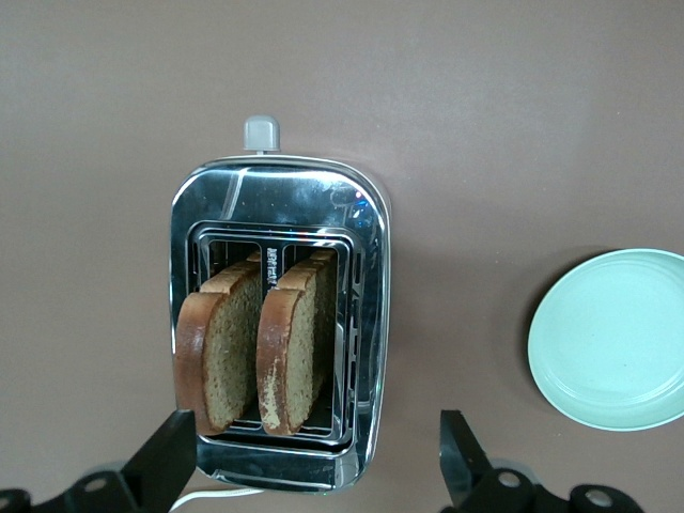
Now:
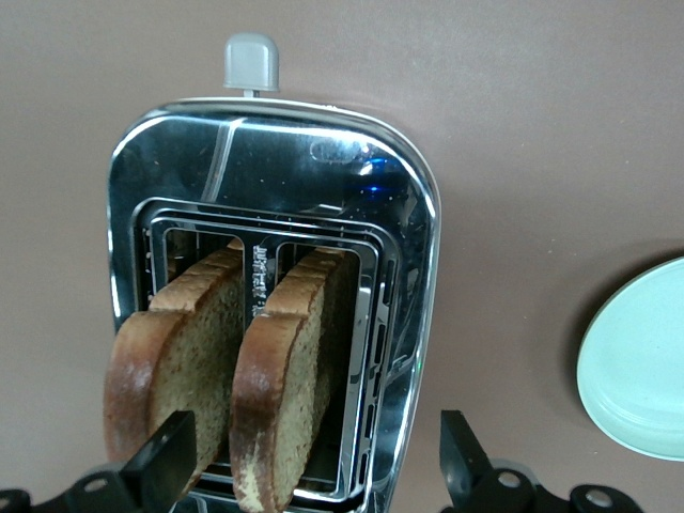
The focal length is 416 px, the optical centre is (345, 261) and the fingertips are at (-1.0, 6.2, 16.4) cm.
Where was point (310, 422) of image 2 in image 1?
[310, 380]
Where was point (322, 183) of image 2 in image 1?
[310, 204]
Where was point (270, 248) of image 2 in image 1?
[279, 249]
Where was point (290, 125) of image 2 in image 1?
[288, 170]
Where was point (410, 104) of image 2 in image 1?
[378, 155]
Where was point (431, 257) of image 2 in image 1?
[383, 248]
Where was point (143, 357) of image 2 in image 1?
[200, 318]
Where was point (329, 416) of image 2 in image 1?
[325, 391]
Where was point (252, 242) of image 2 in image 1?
[267, 245]
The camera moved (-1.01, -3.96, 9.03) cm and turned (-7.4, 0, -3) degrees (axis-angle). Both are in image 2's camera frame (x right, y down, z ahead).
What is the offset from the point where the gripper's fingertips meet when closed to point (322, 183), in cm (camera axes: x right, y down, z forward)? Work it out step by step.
Same point in image 1: (310, 204)
Lens distortion: small
With the camera's turn undone = (310, 204) rotated by (7.4, 0, 3) degrees = (314, 146)
Shift in y = 146 - 183 = -37 px
Pixels from centre = 146 - 261 = -115 px
Depth = (focal length · move down - pixels from centre · move ahead) / shift = (416 · (-3.96) - (-115) · 9.03) / (-37) = (-1647.36 - (-1038.45)) / (-37) = -608.91 / (-37) = 16.5 cm
Right of the camera = (x - centre x) · depth / focal length = (322 - 345) · 16.5 / 416 = -0.9 cm
Down from the camera = (y - centre y) · depth / focal length = (183 - 261) · 16.5 / 416 = -3.1 cm
Offset = (right, down, depth) - fingertips = (-0.9, -3.1, 16.5) - (-1.0, 6.2, 16.4) = (0.1, -9.3, 0.1) cm
Would closing now pinch that exact spot? no
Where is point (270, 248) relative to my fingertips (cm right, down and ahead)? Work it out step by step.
Same point in image 1: (279, 249)
Lens distortion: small
With the camera's turn undone = (279, 249) rotated by (7.4, 0, 3) degrees = (280, 191)
Shift in y = 191 - 248 = -57 px
Pixels from centre = 191 - 261 = -70 px
Depth = (focal length · move down - pixels from centre · move ahead) / shift = (416 · (-3.96) - (-70) · 9.03) / (-57) = (-1647.36 - (-632.1)) / (-57) = -1015.26 / (-57) = 17.8 cm
Right of the camera = (x - centre x) · depth / focal length = (270 - 345) · 17.8 / 416 = -3.2 cm
Down from the camera = (y - centre y) · depth / focal length = (248 - 261) · 17.8 / 416 = -0.6 cm
Offset = (right, down, depth) - fingertips = (-3.2, -0.6, 17.8) - (-1.0, 6.2, 16.4) = (-2.2, -6.8, 1.4) cm
Would closing now pinch that exact spot? no
